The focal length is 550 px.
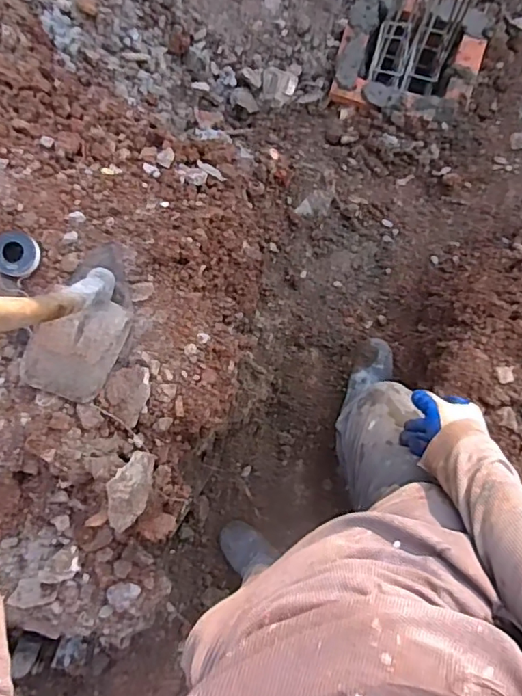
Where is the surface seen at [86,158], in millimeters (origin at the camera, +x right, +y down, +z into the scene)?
(-376, -407, 1184)

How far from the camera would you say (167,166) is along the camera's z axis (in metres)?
1.255

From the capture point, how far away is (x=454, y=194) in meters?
1.530

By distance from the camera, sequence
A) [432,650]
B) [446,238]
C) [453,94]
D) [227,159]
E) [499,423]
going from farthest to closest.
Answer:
[453,94] > [446,238] > [227,159] > [499,423] > [432,650]

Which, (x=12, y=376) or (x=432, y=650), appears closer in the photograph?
(x=432, y=650)

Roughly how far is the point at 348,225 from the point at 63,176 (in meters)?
0.697

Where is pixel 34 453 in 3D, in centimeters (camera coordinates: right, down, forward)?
(-41.5, 19.3, 100.8)

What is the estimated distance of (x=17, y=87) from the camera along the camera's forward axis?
1.173 meters

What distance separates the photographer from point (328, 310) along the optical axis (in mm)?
1376

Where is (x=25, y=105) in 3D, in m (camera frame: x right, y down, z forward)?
(-0.503, -0.518, 1.175)

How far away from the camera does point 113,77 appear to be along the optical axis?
1.388 m

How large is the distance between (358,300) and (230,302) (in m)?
0.397

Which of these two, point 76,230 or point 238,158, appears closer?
point 76,230

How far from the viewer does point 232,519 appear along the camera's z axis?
133.7cm

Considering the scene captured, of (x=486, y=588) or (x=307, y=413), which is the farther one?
(x=307, y=413)

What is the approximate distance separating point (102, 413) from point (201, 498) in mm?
373

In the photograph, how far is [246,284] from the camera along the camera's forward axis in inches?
46.02

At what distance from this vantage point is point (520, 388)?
1.052 m

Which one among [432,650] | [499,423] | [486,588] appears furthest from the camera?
[499,423]

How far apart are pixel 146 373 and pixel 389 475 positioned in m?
0.521

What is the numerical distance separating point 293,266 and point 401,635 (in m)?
1.071

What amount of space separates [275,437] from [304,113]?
91.6 centimetres

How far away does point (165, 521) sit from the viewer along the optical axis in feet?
3.538
